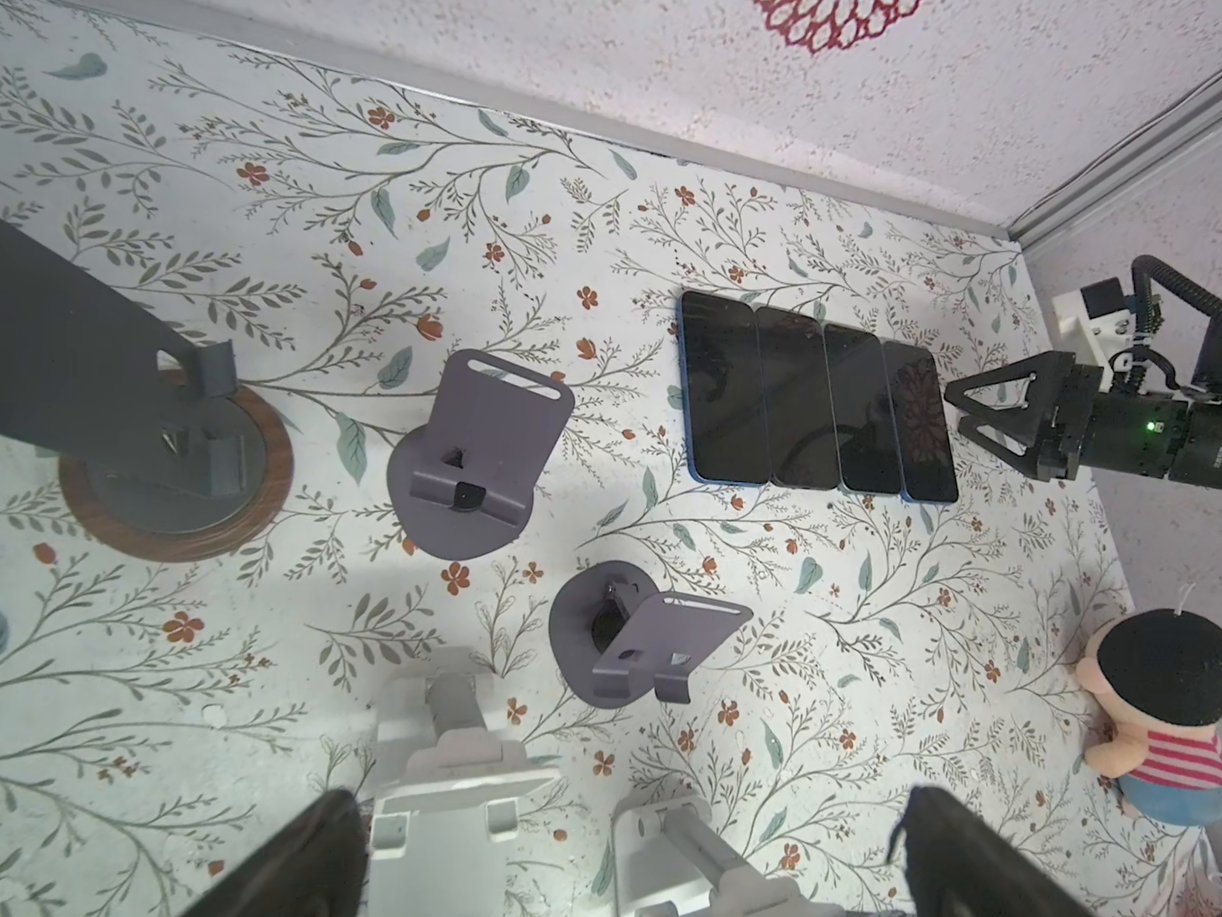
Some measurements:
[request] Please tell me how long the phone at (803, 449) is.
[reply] 0.147 m
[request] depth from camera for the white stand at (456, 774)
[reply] 0.203 m
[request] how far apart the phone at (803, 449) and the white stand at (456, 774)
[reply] 0.350 m
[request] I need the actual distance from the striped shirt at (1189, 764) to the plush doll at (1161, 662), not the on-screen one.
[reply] 0.080 m
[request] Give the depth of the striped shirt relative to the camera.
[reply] 0.480 m
